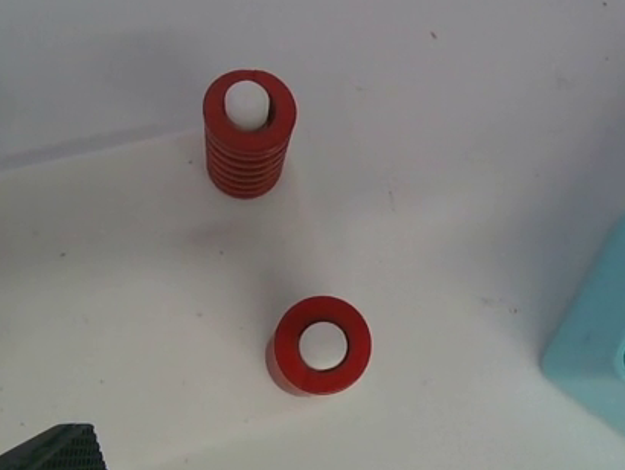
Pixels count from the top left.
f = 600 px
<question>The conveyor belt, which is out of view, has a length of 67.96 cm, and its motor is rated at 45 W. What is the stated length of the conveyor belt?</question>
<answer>The stated length of the conveyor belt is 67.96 cm.</answer>
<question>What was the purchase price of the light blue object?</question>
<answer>The purchase price of the light blue object cannot be determined from the photo.</answer>
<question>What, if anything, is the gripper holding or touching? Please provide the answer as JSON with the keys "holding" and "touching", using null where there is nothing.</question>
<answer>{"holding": null, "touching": null}</answer>
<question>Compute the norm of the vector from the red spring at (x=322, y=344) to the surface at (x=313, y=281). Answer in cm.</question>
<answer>6.6</answer>
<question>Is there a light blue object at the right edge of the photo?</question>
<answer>Yes, a light blue object is partly visible at the right edge.</answer>
